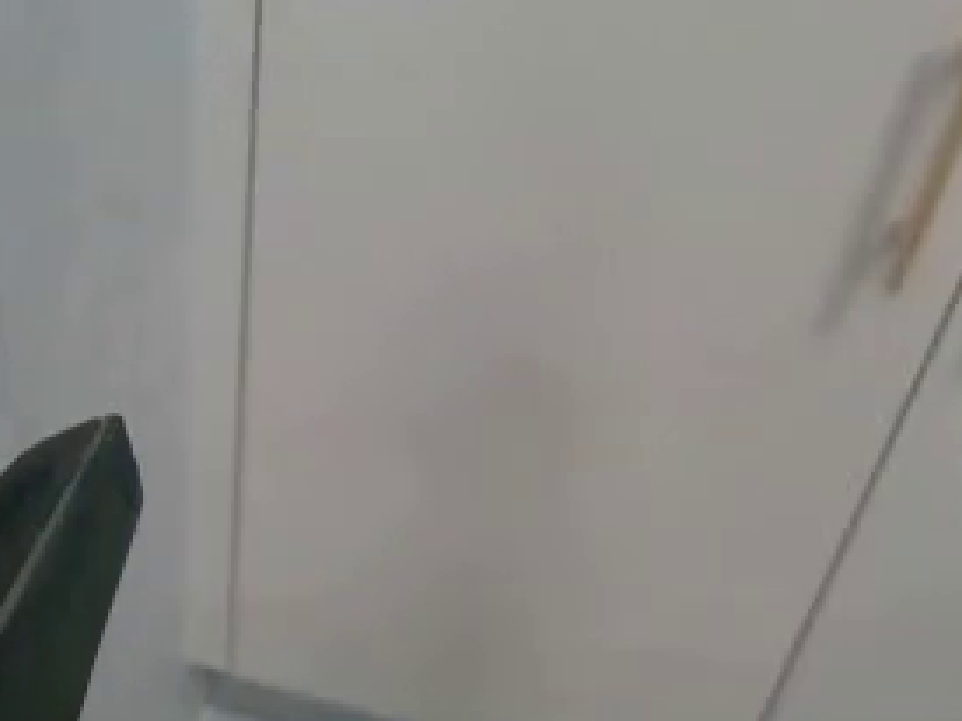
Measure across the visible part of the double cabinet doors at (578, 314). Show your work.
Real size ~ 40.4 cm
Edge pixels: (254, 297), (931, 334)
Size in pixels = sqrt((931 - 254)**2 + (334 - 297)**2) = 678 px
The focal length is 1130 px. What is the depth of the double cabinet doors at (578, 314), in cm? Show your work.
Distance from the camera = focal length * real size / size in pixels = 1130 * 40.4 / 678 = 67.3 cm
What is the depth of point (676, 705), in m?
0.834
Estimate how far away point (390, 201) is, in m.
0.649
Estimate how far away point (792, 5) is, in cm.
54.9
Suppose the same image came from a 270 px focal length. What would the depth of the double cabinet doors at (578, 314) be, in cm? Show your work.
Distance from the camera = focal length * real size / size in pixels = 270 * 40.4 / 678 = 16.1 cm
